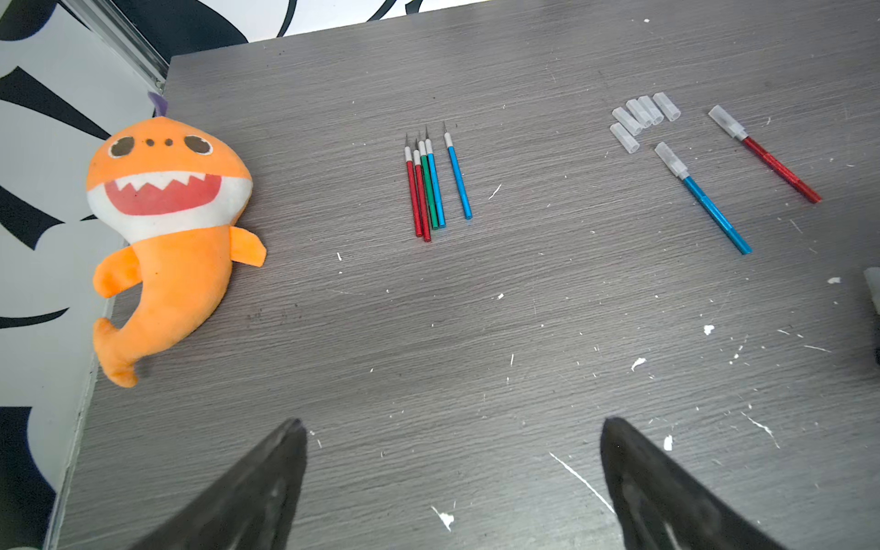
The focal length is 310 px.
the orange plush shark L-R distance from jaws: left: 0.25 m
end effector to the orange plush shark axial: 0.22 m
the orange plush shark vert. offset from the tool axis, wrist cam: up: 0.02 m
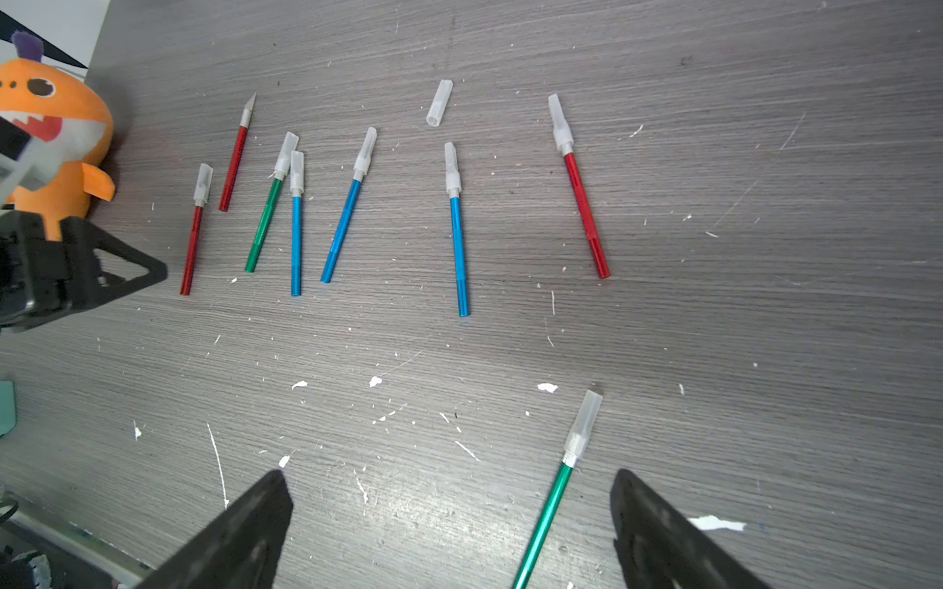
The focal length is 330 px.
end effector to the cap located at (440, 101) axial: 0.28 m
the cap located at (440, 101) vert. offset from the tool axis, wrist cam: up: 0.10 m
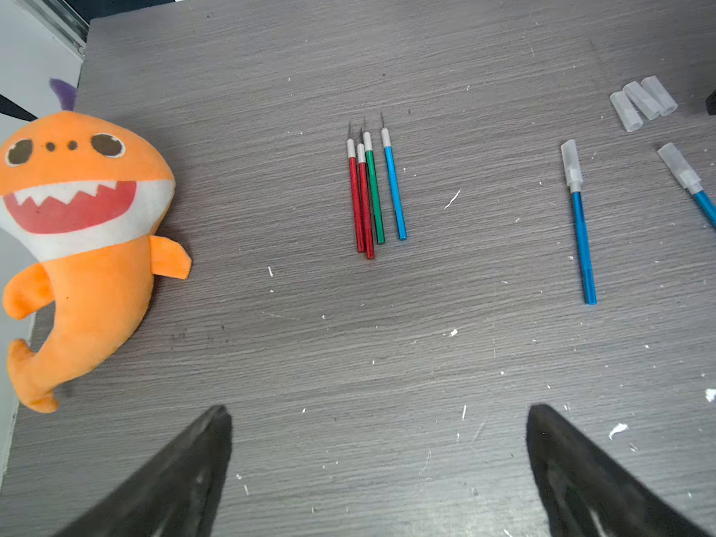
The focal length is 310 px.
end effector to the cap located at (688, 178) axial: 0.21 m
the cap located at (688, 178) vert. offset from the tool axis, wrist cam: up: 0.02 m
